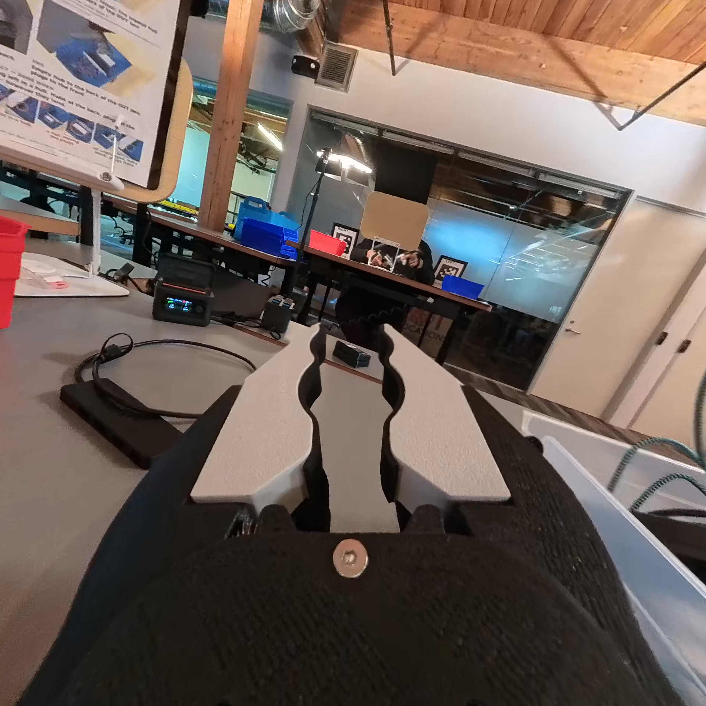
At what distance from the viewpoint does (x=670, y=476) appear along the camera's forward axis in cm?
20.8

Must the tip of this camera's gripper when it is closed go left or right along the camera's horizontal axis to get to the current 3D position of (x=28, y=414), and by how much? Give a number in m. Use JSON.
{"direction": "left", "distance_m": 0.223}

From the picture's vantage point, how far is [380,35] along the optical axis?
314.0 cm

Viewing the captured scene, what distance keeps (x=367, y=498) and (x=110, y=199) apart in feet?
8.564

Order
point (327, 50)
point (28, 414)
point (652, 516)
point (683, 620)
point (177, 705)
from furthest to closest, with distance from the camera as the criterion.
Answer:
point (327, 50) → point (28, 414) → point (652, 516) → point (683, 620) → point (177, 705)

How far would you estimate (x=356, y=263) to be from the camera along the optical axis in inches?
64.50

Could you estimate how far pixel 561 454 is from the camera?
0.161 m

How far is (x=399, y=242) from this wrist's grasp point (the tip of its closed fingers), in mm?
1598

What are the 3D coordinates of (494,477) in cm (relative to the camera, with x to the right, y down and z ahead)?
(3.2, 2.8, 6.7)

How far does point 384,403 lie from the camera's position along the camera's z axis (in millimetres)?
407

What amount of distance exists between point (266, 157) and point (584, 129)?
362.1 cm

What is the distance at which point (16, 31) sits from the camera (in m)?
0.368

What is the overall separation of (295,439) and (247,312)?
56.5 centimetres

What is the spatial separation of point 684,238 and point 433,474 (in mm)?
4768

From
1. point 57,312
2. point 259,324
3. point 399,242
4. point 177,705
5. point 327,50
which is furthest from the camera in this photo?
point 327,50

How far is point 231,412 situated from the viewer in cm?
8.5

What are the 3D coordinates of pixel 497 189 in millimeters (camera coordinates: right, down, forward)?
(1670, -1890, 3418)

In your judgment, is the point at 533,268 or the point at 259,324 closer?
the point at 259,324

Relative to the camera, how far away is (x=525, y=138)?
10.384 feet

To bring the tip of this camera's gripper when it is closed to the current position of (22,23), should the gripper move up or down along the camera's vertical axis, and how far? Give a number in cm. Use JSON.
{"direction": "up", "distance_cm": 39.7}

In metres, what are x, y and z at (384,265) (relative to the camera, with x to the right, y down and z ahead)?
(0.180, -0.506, 1.715)

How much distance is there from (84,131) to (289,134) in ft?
13.313

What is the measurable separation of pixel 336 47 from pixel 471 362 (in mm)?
3961

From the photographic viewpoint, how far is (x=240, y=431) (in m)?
0.079

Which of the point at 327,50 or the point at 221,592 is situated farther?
the point at 327,50

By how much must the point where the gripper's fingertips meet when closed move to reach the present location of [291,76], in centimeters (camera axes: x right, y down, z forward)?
(-72.3, -322.9, 332.3)

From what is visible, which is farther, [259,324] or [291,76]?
[291,76]
